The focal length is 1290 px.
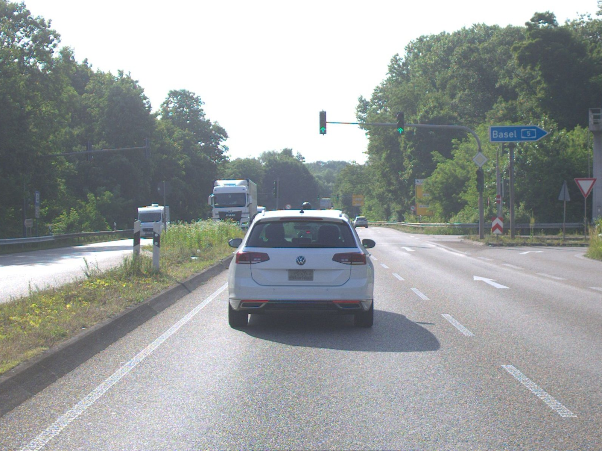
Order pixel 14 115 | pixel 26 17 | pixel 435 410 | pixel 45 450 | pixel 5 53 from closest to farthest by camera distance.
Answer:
1. pixel 45 450
2. pixel 435 410
3. pixel 5 53
4. pixel 14 115
5. pixel 26 17

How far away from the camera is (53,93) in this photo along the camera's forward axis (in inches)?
3076

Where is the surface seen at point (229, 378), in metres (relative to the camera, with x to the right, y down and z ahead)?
(-0.64, 1.36, 11.52)

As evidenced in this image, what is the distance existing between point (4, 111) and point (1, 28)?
26.7ft

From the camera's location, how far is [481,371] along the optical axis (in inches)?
469

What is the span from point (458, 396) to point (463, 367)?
198 centimetres

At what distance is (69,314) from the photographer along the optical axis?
15.5 m

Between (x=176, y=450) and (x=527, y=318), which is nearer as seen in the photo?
(x=176, y=450)

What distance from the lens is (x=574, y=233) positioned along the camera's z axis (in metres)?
75.1

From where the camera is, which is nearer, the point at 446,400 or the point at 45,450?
the point at 45,450

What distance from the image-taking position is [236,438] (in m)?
8.55

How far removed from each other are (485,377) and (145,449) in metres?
4.41

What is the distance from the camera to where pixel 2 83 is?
64.1m

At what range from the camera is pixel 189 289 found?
22.0m

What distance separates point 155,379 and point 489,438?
3792mm

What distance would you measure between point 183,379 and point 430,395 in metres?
2.35

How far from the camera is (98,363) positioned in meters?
12.4

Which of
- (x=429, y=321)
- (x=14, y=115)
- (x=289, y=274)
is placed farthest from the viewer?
(x=14, y=115)

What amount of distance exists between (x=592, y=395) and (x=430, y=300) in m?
10.6

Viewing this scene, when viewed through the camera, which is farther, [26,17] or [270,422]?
[26,17]

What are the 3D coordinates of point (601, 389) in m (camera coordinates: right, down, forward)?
(2.52, 1.37, 10.79)

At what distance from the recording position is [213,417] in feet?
30.2

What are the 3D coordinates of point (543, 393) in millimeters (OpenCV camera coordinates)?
(2002, 1377, 10600)
